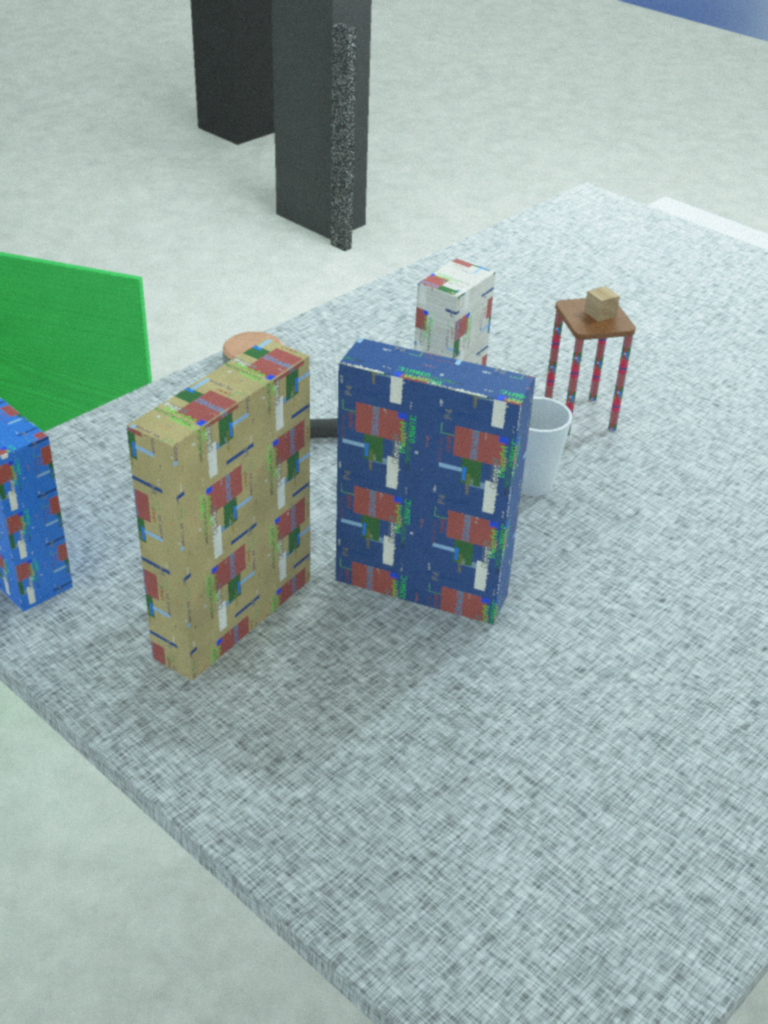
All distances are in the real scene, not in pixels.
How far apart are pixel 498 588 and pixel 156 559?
36.1 cm

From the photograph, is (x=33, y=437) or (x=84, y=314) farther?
(x=84, y=314)

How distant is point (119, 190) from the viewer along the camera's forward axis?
4066 mm

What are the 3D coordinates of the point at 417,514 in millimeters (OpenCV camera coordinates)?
(35, 3, 1278)

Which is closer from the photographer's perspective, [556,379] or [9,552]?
[9,552]

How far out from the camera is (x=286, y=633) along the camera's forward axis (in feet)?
4.294

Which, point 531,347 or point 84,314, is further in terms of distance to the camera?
point 84,314

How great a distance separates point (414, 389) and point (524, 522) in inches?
13.45

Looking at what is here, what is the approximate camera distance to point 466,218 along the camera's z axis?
398.8 cm

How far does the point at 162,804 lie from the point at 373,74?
4.425 m

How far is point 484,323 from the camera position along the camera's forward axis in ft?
5.489

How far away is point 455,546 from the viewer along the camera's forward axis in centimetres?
128.4

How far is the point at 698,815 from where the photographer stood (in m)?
1.138

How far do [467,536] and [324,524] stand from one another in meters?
0.243

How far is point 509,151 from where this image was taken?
14.585 ft

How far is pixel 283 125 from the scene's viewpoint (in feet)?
12.297

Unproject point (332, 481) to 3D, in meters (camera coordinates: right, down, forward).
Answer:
(-0.064, -0.038, 1.524)
